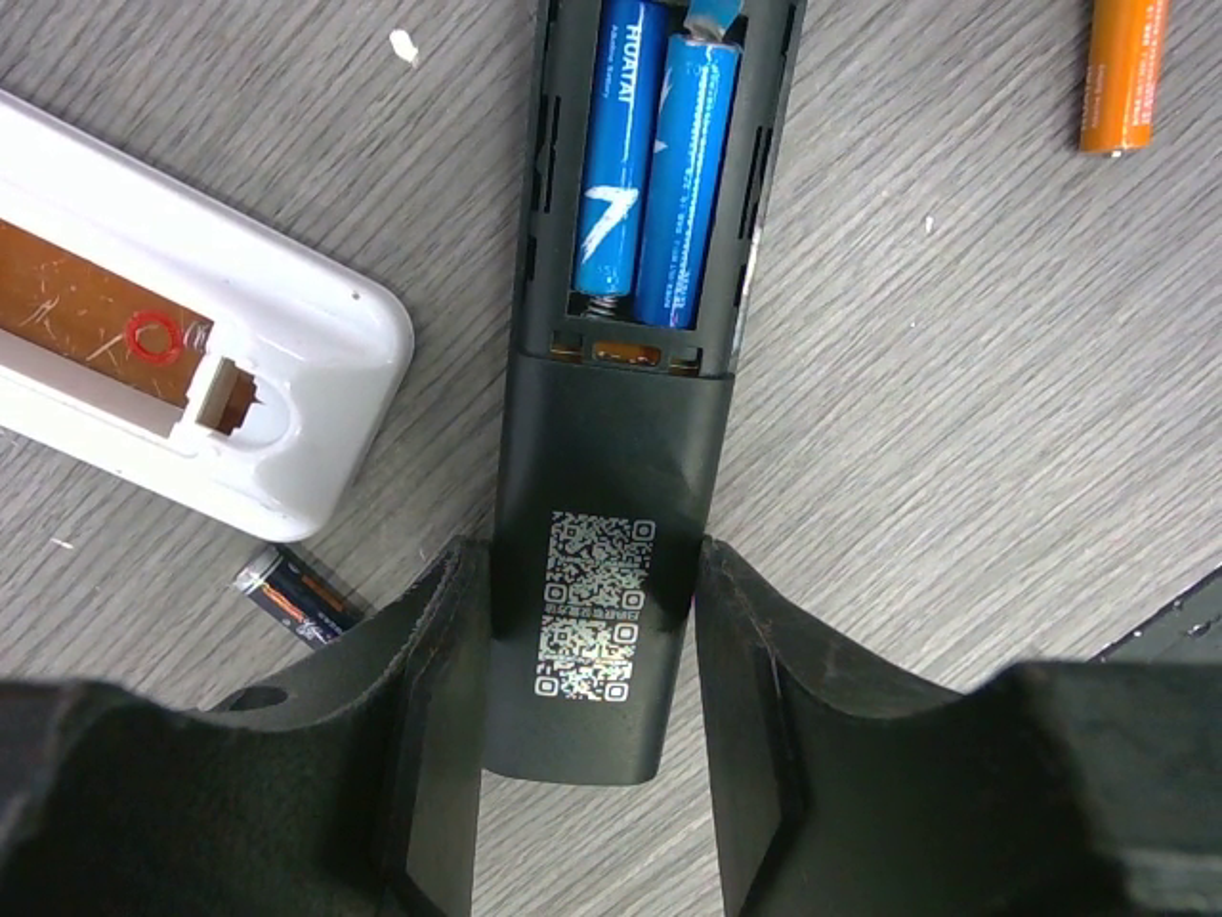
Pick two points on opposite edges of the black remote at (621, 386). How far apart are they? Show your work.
Real span: about 3.9 cm
Edges: (508, 376), (731, 396)
Apparent span = sqrt((731 - 508)^2 + (396 - 376)^2) = 224 px
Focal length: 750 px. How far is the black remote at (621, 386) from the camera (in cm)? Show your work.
Depth = focal length * real span / apparent span = 750 * 3.9 / 224 = 13.1 cm
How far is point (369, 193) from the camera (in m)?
0.129
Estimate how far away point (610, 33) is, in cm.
11.3
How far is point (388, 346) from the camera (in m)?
0.122
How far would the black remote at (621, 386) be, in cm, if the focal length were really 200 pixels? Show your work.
Depth = focal length * real span / apparent span = 200 * 3.9 / 224 = 3.5 cm
